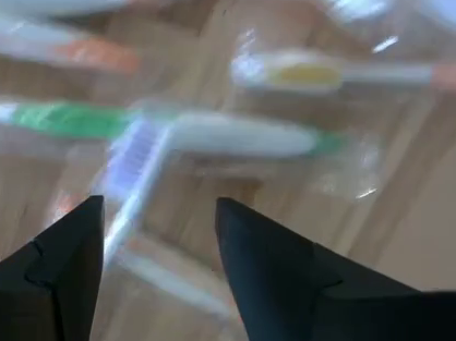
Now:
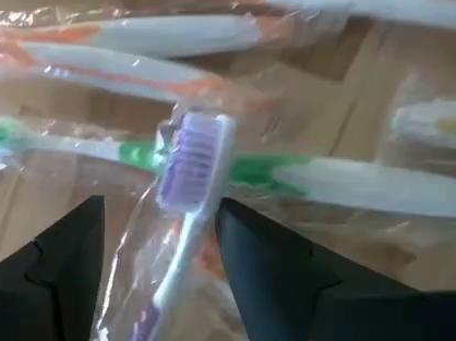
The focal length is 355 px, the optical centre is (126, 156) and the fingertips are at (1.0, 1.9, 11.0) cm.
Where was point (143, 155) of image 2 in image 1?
[35, 118]
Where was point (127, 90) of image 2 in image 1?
[15, 52]
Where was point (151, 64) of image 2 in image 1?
[36, 26]
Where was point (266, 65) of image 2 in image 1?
[135, 24]
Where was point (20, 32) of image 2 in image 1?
out of view
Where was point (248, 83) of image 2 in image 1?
[121, 40]
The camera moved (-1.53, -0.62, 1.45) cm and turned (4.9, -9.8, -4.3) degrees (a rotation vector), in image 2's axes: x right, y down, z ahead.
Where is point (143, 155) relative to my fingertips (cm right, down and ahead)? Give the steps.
Match in image 1: (35, 118)
Lens distortion: small
Corrected for the turn = (35, 118) rotated by (-4.9, 9.8, 4.3) degrees = (100, 145)
Disparity in x = 100 - 143 = -43 px
Pixels from centre = 100 - 126 = -26 px
Depth = (focal length · move right - pixels from centre · move ahead) / disparity = (355 · (-1.53) - (-26) · 1.45) / (-43) = (-543.15 - (-37.7)) / (-43) = -505.45 / (-43) = 11.8 cm
Right of the camera = (x - centre x) · depth / focal length = (143 - 126) · 11.8 / 355 = 0.6 cm
Down from the camera = (y - centre y) · depth / focal length = (155 - 156) · 11.8 / 355 = 0.0 cm
From the fingertips = (right, down, depth) - fingertips = (0.6, 0.0, 11.8) - (1.0, 1.9, 11.0) = (-0.4, -1.9, 0.8) cm
Between the fingers? maybe
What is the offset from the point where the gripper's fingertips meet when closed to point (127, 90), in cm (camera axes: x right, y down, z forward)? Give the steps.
Match in image 1: (15, 52)
Lens distortion: small
Corrected for the turn = (15, 52) rotated by (-4.9, 9.8, 4.3) degrees = (87, 82)
Disparity in x = 87 - 127 = -40 px
Pixels from centre = 87 - 126 = -39 px
Depth = (focal length · move right - pixels from centre · move ahead) / disparity = (355 · (-1.53) - (-39) · 1.45) / (-40) = (-543.15 - (-56.55)) / (-40) = -486.6 / (-40) = 12.2 cm
Right of the camera = (x - centre x) · depth / focal length = (127 - 126) · 12.2 / 355 = 0.0 cm
Down from the camera = (y - centre y) · depth / focal length = (90 - 156) · 12.2 / 355 = -2.3 cm
From the fingertips = (right, down, depth) - fingertips = (0.0, -2.3, 12.2) - (1.0, 1.9, 11.0) = (-1.0, -4.2, 1.2) cm
Between the fingers? no
